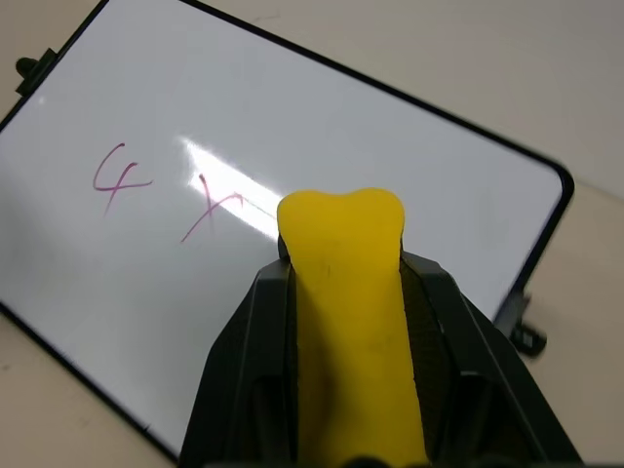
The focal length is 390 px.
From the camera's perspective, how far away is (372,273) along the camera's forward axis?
0.093m

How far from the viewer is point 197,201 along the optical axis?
0.490 ft

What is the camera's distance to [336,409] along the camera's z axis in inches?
3.22

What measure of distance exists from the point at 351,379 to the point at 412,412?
0.014 metres

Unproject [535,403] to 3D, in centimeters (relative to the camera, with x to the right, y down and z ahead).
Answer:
(3.6, 2.6, 5.9)

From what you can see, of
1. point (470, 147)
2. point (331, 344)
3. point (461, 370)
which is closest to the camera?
point (461, 370)

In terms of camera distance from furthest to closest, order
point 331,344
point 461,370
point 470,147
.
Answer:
point 470,147 → point 331,344 → point 461,370

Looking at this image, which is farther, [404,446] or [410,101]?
[410,101]

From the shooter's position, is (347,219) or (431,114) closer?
(347,219)

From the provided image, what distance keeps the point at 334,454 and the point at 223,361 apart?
0.112 ft

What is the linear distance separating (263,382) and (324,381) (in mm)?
27

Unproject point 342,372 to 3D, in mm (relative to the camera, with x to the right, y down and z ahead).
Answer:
(8, 31, 84)

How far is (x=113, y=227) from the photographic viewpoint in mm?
154

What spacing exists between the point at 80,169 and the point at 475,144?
0.533ft

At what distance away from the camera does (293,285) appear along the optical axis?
89 millimetres

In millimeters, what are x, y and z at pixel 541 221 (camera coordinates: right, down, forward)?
(79, -4, 128)

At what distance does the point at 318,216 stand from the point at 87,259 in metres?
0.107

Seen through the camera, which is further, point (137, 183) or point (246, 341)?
point (137, 183)

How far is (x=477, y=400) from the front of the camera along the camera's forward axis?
62 millimetres

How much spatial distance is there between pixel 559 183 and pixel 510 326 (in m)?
0.054

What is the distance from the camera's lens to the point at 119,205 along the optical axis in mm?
156

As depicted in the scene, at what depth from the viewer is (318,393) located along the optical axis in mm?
83

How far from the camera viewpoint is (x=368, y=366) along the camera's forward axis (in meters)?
0.084
